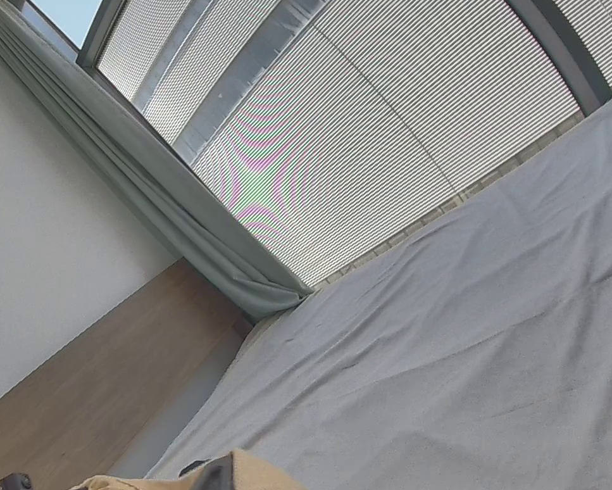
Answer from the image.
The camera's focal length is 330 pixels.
<question>For pixel (492, 238) and pixel (316, 209), which is farther from the camera?</question>
<answer>pixel (316, 209)</answer>
<question>Please compare pixel (153, 418) and pixel (248, 273) and say which is nearer to the camera.</question>
<answer>pixel (153, 418)</answer>
<question>Give an estimate of the distance between pixel (316, 209) and pixel (111, 70).</question>
<answer>122 cm</answer>
<question>Pixel (249, 298) vs pixel (111, 320), which is nearer the lens?</question>
<answer>pixel (111, 320)</answer>
